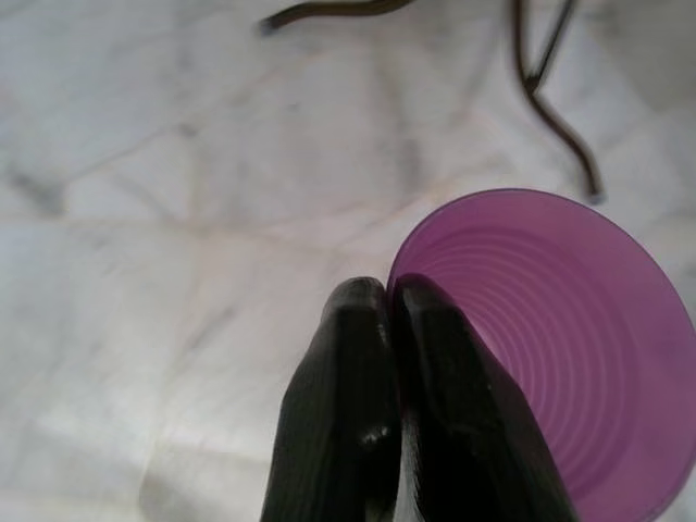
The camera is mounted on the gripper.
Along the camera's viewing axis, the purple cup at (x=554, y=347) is 0.130m out.
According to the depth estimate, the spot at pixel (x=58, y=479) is 0.586m from the camera.
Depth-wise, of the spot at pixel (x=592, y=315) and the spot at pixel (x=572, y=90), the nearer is the spot at pixel (x=592, y=315).
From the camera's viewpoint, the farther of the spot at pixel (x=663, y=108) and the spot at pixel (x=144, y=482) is the spot at pixel (x=663, y=108).
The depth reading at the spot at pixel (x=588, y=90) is 0.823m.
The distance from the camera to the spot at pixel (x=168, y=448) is 0.610m.
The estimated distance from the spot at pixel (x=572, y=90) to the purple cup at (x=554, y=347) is 0.843m.
